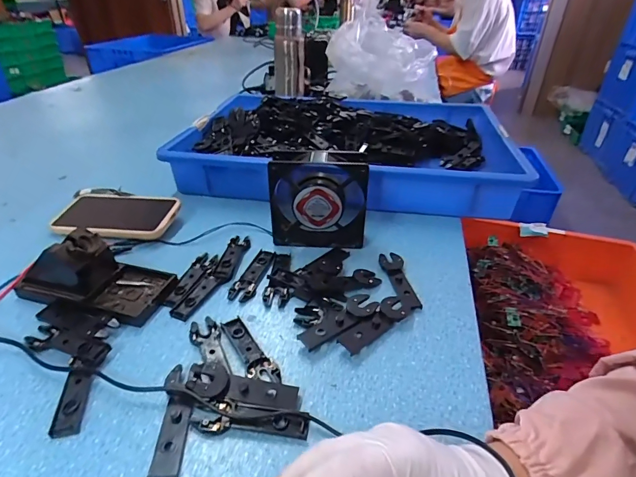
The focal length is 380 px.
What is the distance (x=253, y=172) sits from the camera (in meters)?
0.570

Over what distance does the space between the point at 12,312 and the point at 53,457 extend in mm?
195

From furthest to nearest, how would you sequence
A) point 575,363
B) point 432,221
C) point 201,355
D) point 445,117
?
point 445,117 → point 575,363 → point 432,221 → point 201,355

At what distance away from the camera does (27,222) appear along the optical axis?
21.90 inches

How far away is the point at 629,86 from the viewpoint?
2119mm

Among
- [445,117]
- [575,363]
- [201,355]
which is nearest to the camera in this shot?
[201,355]

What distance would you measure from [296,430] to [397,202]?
1.201 ft

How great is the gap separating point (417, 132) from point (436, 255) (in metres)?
0.324

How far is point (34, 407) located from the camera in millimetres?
316

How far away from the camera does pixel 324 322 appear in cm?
38.5

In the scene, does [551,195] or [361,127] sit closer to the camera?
[361,127]

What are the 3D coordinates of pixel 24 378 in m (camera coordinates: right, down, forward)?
(-0.261, 0.125, 0.339)

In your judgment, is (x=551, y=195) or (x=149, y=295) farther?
(x=551, y=195)

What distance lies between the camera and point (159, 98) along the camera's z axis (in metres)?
1.389

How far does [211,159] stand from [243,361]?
32.3 cm

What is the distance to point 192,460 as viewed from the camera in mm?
282

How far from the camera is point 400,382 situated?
1.114 ft

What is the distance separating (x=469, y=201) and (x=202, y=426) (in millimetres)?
434

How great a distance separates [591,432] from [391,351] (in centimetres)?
16.2

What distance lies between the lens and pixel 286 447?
0.292 meters

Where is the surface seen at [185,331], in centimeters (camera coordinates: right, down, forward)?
(-13.3, 9.3, 38.3)

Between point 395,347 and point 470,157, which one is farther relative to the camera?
point 470,157

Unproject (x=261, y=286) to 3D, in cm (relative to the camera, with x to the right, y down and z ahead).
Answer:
(-6.5, 5.5, 43.5)
